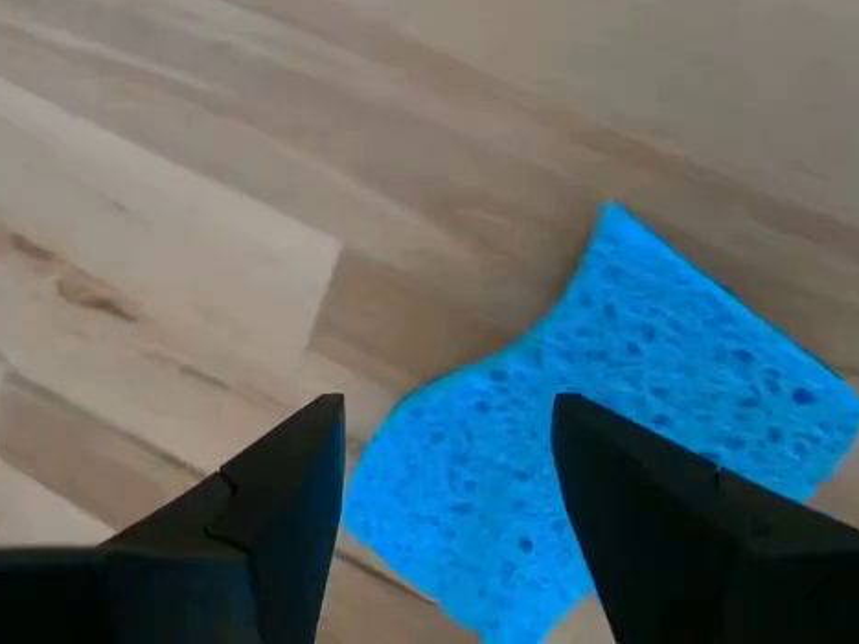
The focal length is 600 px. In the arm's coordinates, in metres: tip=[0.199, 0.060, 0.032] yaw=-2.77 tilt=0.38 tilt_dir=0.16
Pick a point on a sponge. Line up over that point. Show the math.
Sponge: pixel (666, 359)
Going straight down, the gripper lands at: (505, 345)
Error right in the picture ~ 0.036 m
Error up in the picture ~ 0.002 m
Picture right, in the arm's axes = (cos(yaw), sin(yaw)) = (cos(-2.77), sin(-2.77)) = (-0.932, -0.363)
Picture up, in the arm's axes = (-sin(yaw), cos(yaw)) = (0.363, -0.932)
Move = error right * picture right + error up * picture up = 0.036 * (-0.932, -0.363) + 0.002 * (0.363, -0.932) = (-0.033, -0.015) m
Goal = tip + move = (0.199, 0.060) + (-0.033, -0.015) = (0.166, 0.045) m
Distance to move = sqrt((-0.033)**2 + (-0.015)**2) = 0.036 m
Already lined up (within 0.02 m)? 0.036 >= 0.02, so no
